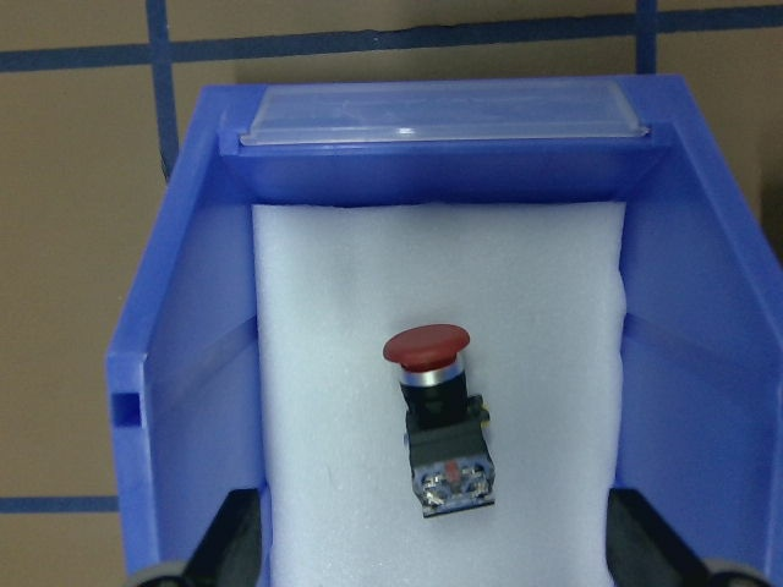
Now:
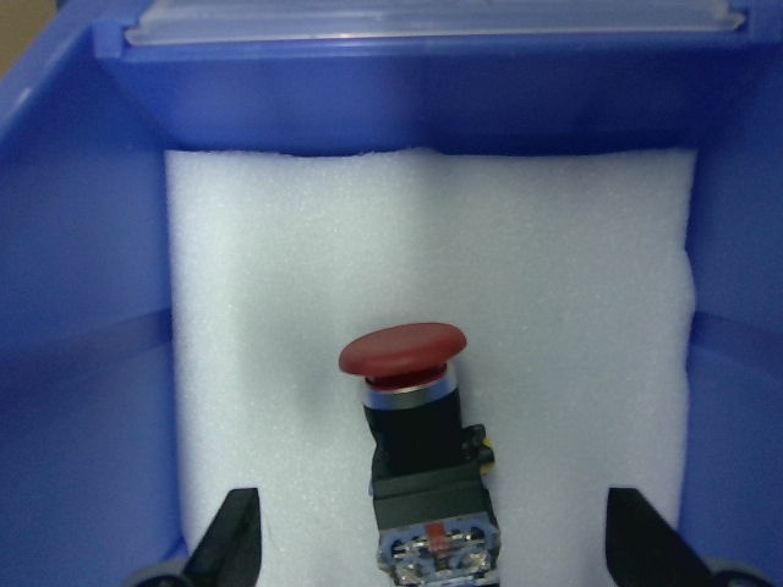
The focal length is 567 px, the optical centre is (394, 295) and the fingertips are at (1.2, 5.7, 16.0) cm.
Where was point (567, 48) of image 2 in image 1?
[535, 149]
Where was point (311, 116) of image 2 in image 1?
[359, 184]
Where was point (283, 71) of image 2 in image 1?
[344, 161]
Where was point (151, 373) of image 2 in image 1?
[248, 363]
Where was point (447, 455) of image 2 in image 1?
[458, 416]
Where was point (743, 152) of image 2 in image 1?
[656, 206]
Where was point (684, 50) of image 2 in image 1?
[610, 149]
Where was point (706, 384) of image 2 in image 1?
[634, 363]
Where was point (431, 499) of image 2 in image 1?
[447, 446]
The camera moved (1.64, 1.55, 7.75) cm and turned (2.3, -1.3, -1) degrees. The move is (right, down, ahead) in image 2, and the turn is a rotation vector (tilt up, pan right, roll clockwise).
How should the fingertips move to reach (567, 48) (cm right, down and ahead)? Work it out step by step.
In image 1: (535, 149)
Lens distortion: small
Corrected for the turn = (535, 149) rotated by (-2.3, 1.3, 1) degrees = (550, 175)
Shift in y = 175 - 48 = 127 px
Pixels from centre = 175 - 295 = -120 px
Depth = (focal length * move down - pixels from centre * move ahead) / shift = (567 * 1.55 - (-120) * 7.75) / 127 = (878.85 - (-930)) / 127 = 1808.85 / 127 = 14.2 cm
Right of the camera = (x - centre x) * depth / focal length = (567 - 394) * 14.2 / 567 = 4.3 cm
Down from the camera = (y - centre y) * depth / focal length = (48 - 295) * 14.2 / 567 = -6.2 cm
Offset = (right, down, depth) - fingertips = (4.3, -6.2, 14.2) - (1.2, 5.7, 16.0) = (3.1, -11.9, -1.8) cm
Is that point where the fingertips would close? no
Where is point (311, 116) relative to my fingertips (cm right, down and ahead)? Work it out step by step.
In image 1: (359, 184)
Lens distortion: small
Corrected for the turn = (359, 184) rotated by (-2.3, 1.3, 1) degrees = (374, 207)
Shift in y = 207 - 116 = 91 px
Pixels from centre = 207 - 295 = -88 px
Depth = (focal length * move down - pixels from centre * move ahead) / shift = (567 * 1.55 - (-88) * 7.75) / 91 = (878.85 - (-682)) / 91 = 1560.85 / 91 = 17.2 cm
Right of the camera = (x - centre x) * depth / focal length = (311 - 394) * 17.2 / 567 = -2.5 cm
Down from the camera = (y - centre y) * depth / focal length = (116 - 295) * 17.2 / 567 = -5.4 cm
Offset = (right, down, depth) - fingertips = (-2.5, -5.4, 17.2) - (1.2, 5.7, 16.0) = (-3.7, -11.1, 1.2) cm
Is that point where the fingertips would close? no
